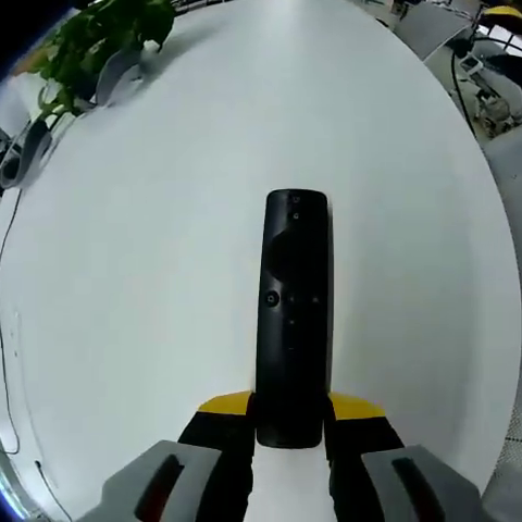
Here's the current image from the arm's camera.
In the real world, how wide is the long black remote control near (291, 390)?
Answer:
about 35 mm
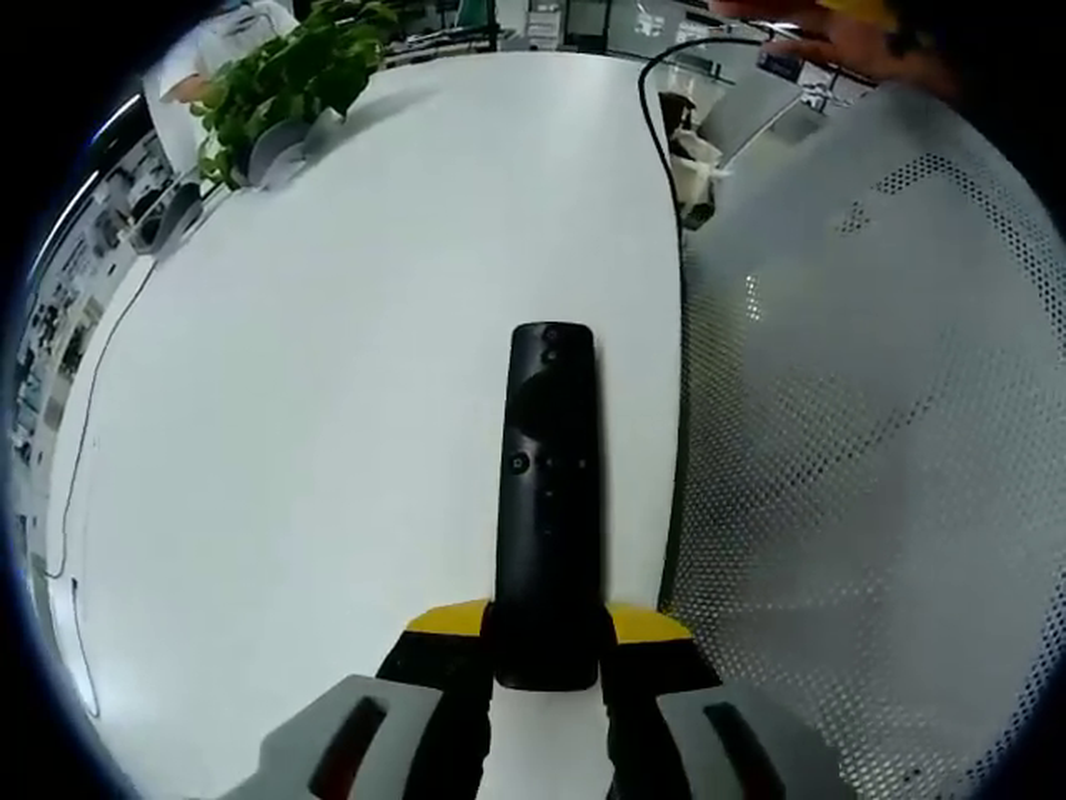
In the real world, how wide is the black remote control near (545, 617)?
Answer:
about 34 mm
